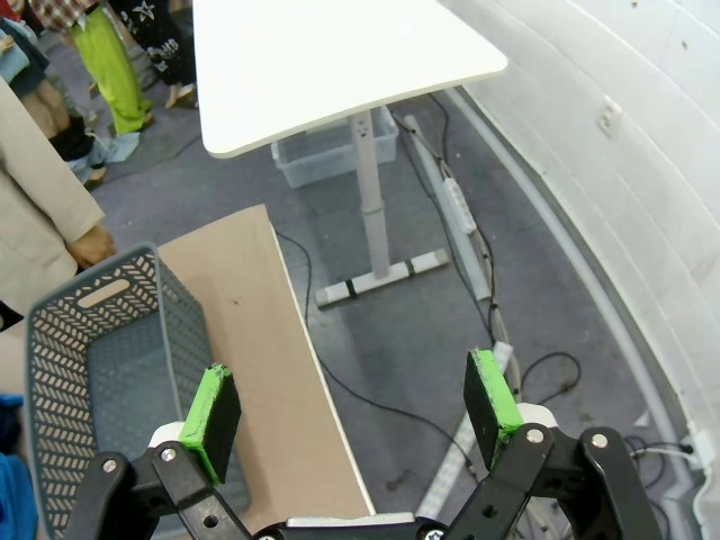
Q: Say the depth of the spot at pixel (532,380). Measure in m.
A: Approximately 1.2 meters
Q: Please tell me the depth of the spot at pixel (305,271) as seen from the camera. Measure in m.
A: Approximately 1.5 meters
Q: the camera and the spot at pixel (461,428) more than 2.8 meters apart?
A: No
Q: What distance separates the white table at (327,56) from the camera? Measure in m.
A: Approximately 0.8 meters
